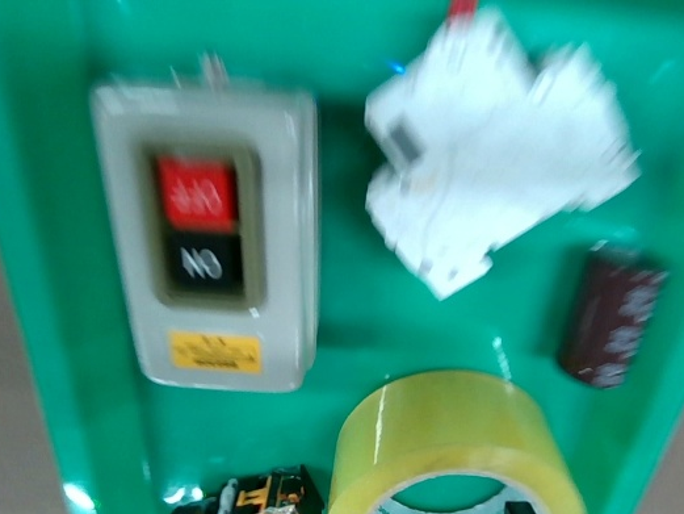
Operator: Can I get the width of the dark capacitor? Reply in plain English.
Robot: 2.7 cm
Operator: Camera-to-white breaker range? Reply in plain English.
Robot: Depth: 15.7 cm.
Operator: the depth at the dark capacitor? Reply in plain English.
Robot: 18.9 cm.
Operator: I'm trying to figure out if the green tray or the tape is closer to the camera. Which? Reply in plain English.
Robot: It's the green tray.
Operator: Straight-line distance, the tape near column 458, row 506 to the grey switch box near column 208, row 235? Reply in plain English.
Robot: 19.9 cm
